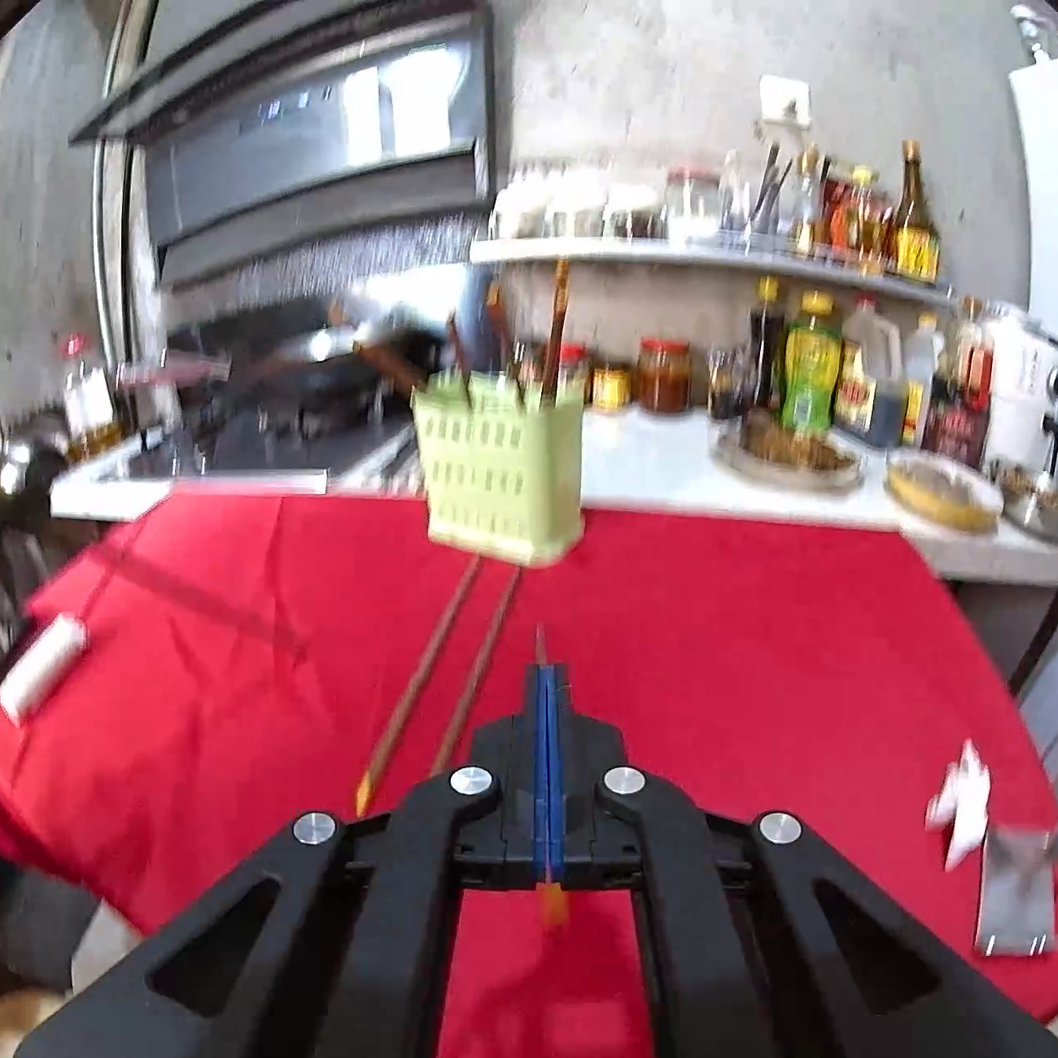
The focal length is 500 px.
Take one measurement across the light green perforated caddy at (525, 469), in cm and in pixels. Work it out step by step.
Real size ≈ 14.1 cm
Endpoints: (423, 469), (581, 470)
Size in pixels = sqrt((581 - 423)^2 + (470 - 469)^2) = 158 px
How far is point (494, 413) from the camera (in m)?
0.38
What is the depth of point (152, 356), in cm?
100.3
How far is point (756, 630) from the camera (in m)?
0.34
